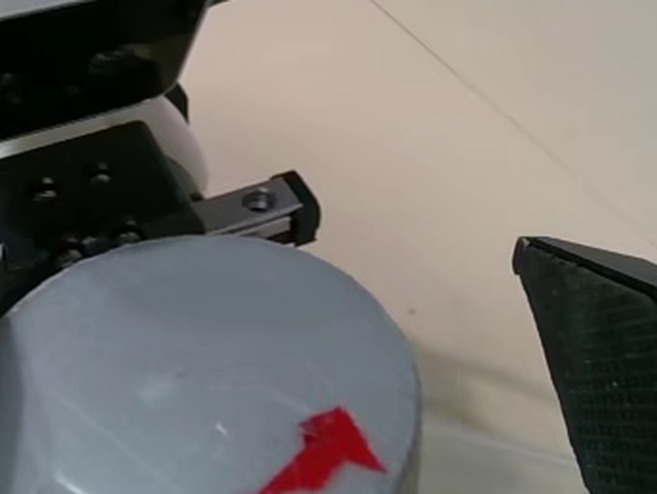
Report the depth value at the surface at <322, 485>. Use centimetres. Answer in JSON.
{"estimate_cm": 6.7}
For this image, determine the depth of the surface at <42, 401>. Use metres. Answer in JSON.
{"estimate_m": 0.071}
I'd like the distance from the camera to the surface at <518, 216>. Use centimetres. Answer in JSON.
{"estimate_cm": 38.1}
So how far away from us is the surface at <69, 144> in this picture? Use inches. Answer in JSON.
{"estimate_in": 5.0}
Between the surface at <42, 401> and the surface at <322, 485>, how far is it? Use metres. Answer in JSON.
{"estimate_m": 0.028}
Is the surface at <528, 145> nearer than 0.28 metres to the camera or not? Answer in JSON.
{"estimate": false}
